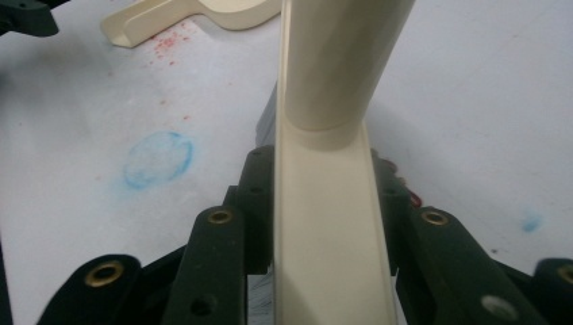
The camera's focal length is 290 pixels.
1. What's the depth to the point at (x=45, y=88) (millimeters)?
261
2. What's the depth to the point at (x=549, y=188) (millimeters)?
142
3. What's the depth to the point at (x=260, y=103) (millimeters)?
206
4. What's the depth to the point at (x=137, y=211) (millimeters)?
176
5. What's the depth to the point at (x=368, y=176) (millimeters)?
84
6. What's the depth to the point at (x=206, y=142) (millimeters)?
195
